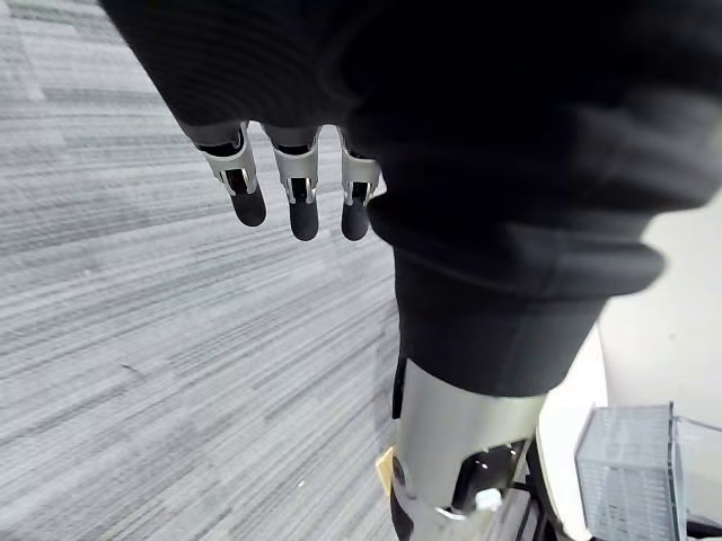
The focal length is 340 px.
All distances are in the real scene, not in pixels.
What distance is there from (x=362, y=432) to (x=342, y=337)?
0.801 feet

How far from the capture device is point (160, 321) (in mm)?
551

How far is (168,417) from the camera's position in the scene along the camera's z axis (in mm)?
545

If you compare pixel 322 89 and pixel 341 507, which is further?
pixel 341 507

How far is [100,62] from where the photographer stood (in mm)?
528

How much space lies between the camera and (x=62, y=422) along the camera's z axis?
45.3 cm

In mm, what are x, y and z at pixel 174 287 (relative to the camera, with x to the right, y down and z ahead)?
(-326, 10, 570)

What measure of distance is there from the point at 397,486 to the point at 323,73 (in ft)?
0.350

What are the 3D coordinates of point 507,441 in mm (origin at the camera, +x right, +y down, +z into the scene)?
(29, 34, 72)

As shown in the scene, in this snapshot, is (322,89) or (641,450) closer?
(322,89)

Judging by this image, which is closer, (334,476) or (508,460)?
(508,460)

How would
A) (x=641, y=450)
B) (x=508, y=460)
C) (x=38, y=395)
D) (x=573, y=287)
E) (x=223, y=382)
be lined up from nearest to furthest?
1. (x=573, y=287)
2. (x=508, y=460)
3. (x=38, y=395)
4. (x=223, y=382)
5. (x=641, y=450)

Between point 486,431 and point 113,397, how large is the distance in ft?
1.958

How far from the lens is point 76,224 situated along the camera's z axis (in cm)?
48.8

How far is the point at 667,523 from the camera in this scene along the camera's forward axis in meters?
0.792

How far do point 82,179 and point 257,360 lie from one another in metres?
0.401

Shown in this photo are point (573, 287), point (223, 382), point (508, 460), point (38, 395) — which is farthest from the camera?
point (223, 382)

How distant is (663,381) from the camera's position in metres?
1.271

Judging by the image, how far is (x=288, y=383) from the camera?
71.5 cm

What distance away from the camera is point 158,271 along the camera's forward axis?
21.93 inches

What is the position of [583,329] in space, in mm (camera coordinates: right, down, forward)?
(38, 8, 61)

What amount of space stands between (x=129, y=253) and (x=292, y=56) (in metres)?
0.591

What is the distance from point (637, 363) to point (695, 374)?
0.167 m
